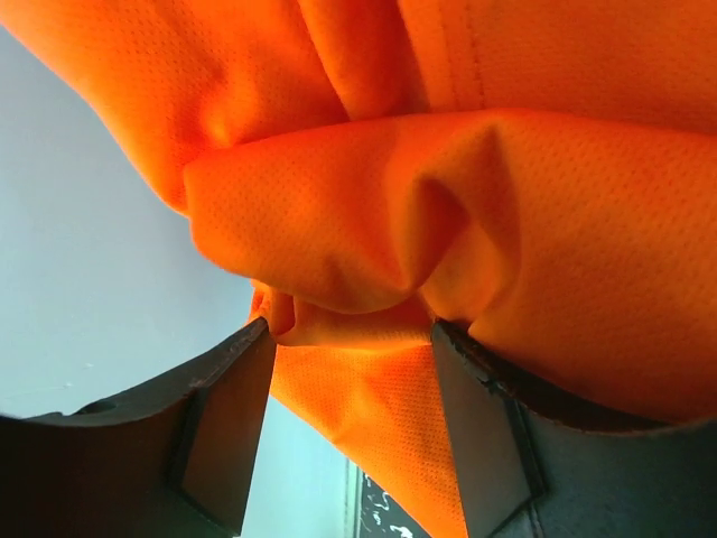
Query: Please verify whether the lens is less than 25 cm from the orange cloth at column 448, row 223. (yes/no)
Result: yes
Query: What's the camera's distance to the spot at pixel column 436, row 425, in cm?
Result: 13.6
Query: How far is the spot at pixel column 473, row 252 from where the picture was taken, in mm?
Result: 107
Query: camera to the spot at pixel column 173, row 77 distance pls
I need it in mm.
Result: 108
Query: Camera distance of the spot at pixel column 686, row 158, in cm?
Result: 7.4
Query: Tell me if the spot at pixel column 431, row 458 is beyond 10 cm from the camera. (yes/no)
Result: yes
